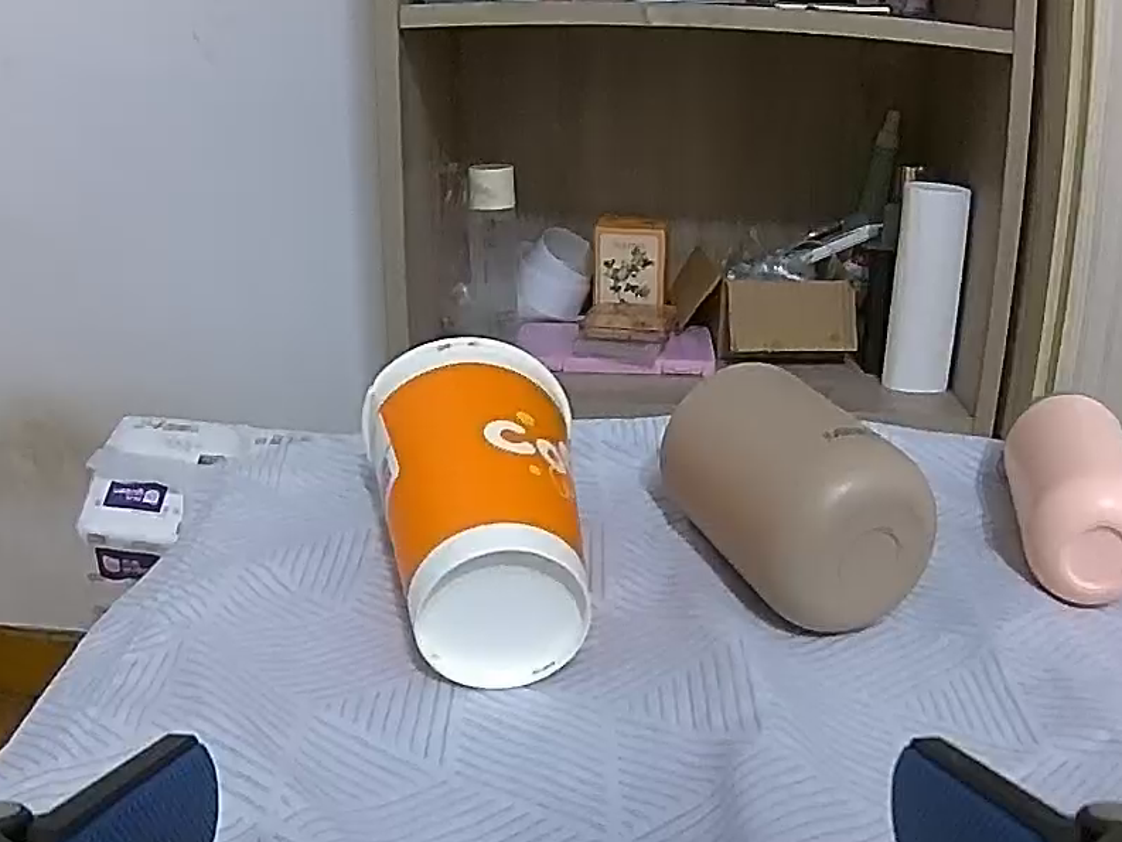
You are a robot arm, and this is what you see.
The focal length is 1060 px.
Input: In Hebrew reading order, which of the paper roll or the orange paper cup would be read last?
1. the orange paper cup 2. the paper roll
Output: 1
Input: Which way would a fan aimed from the pink tumbler seen at 1068,466 at the orange paper cup push the air, left or right as seen by the camera?
1. right 2. left
Output: 2
Input: Treated as a south-up map, would the paper roll lie to the north of the beige tumbler seen at 825,517?
1. yes 2. no
Output: 2
Input: To move the beige tumbler seen at 825,517 toward the frame edge it is already nearest, should the wrist yaw right or left?
1. left 2. right
Output: 1
Input: Which way, right or left in the camera view, would the beige tumbler seen at 825,517 need to slide to close the horizontal gap with the pink tumbler seen at 1068,466?
1. right 2. left
Output: 1
Input: In a depth map where nearer surfaces are rendered brighter, which of the orange paper cup or the paper roll would appear brighter?
1. the orange paper cup 2. the paper roll
Output: 1
